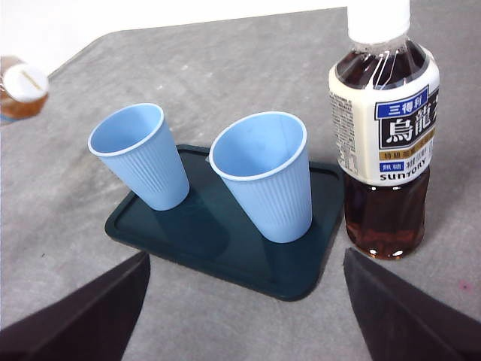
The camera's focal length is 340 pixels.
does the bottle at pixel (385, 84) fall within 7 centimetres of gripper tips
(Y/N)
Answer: N
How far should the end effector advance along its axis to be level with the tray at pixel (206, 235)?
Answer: 8.3 inches
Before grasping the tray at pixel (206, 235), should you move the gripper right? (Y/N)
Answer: N
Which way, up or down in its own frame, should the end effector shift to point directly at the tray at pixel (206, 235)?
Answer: down
